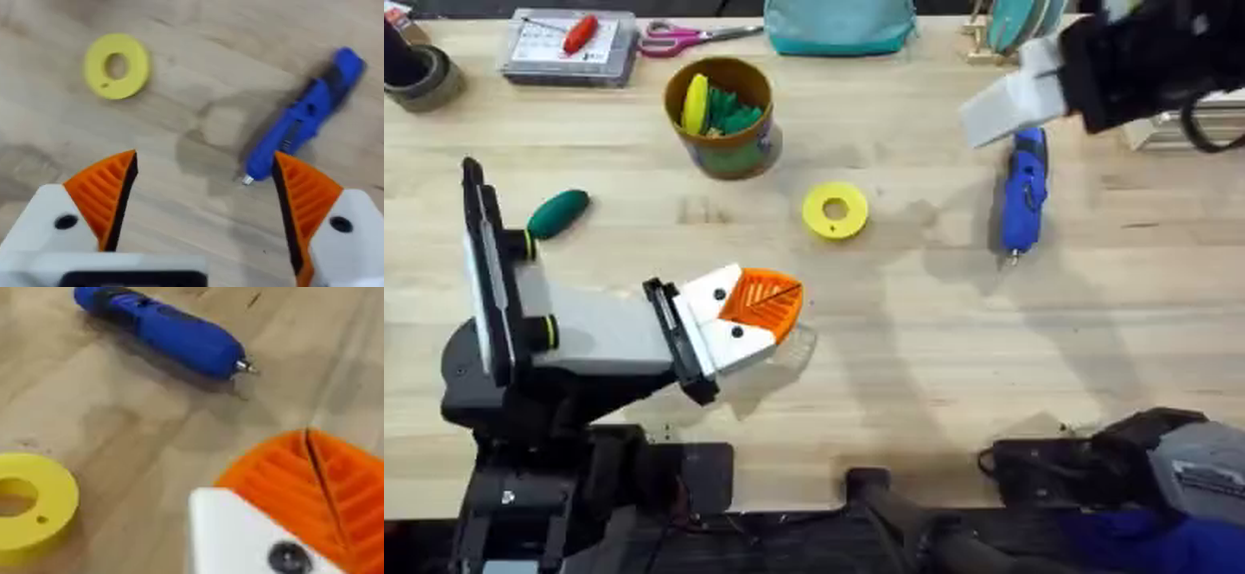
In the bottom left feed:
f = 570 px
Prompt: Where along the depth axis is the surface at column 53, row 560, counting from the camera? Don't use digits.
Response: Thirty-five centimetres.

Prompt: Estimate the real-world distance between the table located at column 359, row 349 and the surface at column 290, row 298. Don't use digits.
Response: Thirteen centimetres.

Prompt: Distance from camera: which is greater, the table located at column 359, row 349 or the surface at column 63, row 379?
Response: The table located at column 359, row 349.

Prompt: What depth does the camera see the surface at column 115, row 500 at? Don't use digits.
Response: Forty centimetres.

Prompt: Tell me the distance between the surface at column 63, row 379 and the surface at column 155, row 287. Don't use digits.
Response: Twenty-three centimetres.

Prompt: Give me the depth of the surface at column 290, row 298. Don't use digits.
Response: Sixty-nine centimetres.

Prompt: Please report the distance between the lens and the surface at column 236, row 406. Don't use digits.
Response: Fifty centimetres.

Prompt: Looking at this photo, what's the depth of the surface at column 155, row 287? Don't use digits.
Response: Sixty-nine centimetres.

